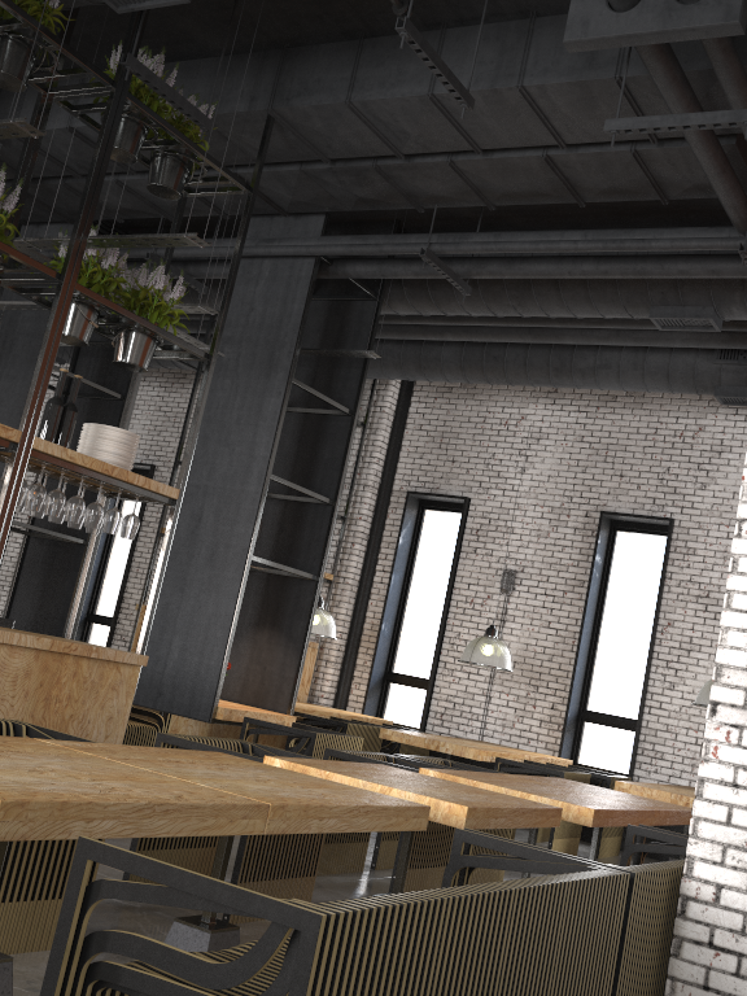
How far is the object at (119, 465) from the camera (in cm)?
676.4
